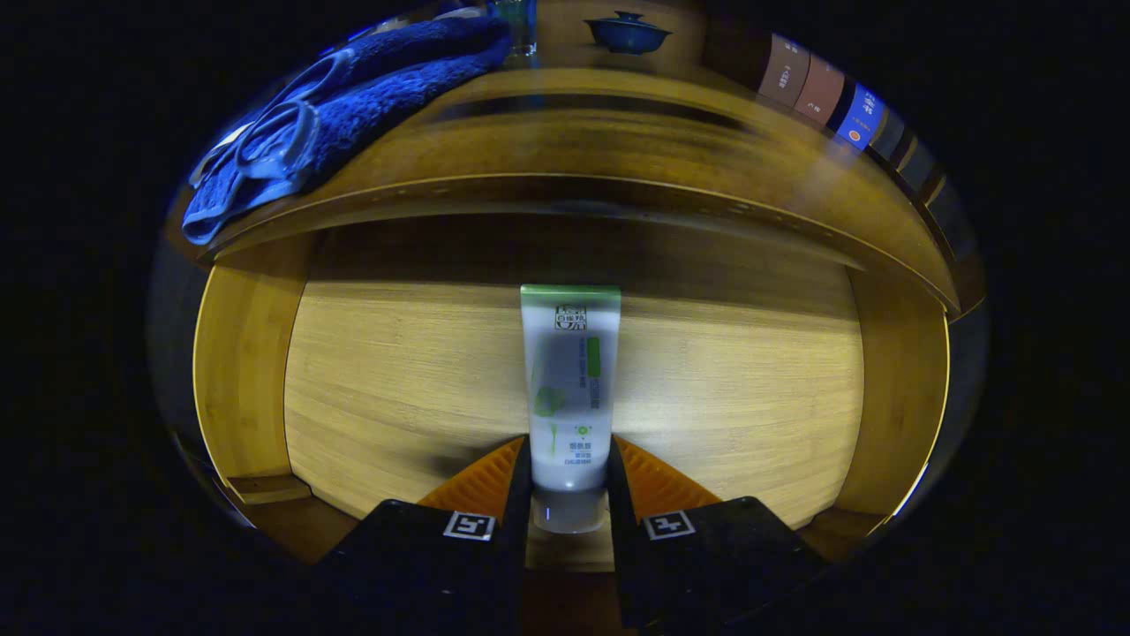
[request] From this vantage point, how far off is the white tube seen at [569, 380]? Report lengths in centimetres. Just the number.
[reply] 11.4
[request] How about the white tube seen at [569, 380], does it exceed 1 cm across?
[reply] yes
